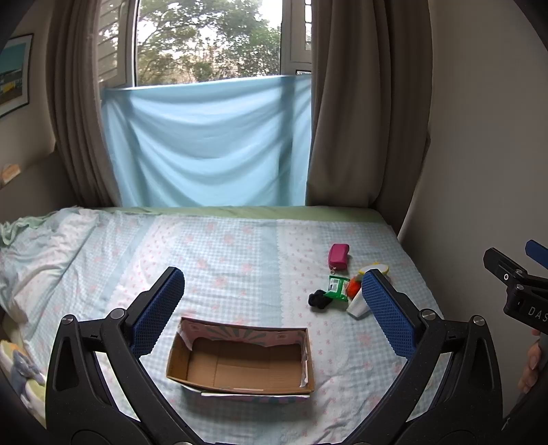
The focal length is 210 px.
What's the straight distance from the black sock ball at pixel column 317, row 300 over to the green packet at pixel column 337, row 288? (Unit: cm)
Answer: 7.6 centimeters
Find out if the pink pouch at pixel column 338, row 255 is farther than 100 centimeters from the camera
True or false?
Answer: false
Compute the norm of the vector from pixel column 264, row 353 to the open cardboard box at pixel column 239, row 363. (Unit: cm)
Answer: 7.3 centimeters
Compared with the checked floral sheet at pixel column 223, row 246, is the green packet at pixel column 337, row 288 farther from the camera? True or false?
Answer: false
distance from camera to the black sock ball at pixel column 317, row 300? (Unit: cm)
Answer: 58.0 centimeters
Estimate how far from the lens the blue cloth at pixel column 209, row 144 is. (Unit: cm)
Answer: 108.4 centimeters
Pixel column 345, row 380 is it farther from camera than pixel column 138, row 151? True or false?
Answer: false
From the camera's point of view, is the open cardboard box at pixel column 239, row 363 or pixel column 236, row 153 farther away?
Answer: pixel column 236, row 153
